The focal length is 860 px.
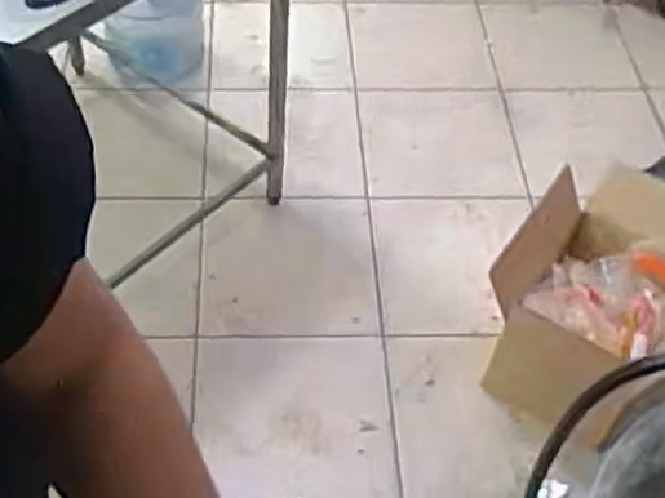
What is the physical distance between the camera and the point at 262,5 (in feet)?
8.454

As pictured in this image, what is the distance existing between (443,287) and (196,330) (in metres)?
0.560

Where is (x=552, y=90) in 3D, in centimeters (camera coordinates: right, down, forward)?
(60.2, -43.5, 240.3)

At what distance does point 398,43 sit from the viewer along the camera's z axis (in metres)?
2.520

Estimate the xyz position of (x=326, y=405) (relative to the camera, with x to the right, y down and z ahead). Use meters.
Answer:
(-0.013, 0.317, 1.745)

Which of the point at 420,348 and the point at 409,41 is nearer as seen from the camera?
the point at 420,348

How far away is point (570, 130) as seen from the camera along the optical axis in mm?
2291

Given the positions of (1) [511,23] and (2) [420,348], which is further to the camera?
(1) [511,23]

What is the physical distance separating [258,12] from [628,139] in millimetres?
1103

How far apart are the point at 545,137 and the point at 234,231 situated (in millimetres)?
851

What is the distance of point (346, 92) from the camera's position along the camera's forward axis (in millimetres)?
2379

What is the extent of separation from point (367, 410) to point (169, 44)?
111.0cm

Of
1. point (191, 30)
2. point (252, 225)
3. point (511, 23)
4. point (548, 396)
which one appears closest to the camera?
point (548, 396)

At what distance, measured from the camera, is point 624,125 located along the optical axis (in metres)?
2.290

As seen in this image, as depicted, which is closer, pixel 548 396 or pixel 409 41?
pixel 548 396

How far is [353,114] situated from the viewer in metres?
2.330

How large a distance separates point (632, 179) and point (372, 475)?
0.816 meters

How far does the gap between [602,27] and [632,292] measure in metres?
1.070

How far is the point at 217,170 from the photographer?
199.7 centimetres

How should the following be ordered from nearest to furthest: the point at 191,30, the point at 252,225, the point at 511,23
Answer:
1. the point at 252,225
2. the point at 191,30
3. the point at 511,23

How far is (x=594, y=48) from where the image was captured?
8.156 feet

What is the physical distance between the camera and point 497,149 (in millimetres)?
2238

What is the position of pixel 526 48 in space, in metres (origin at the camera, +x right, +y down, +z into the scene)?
(0.552, -0.573, 2.492)
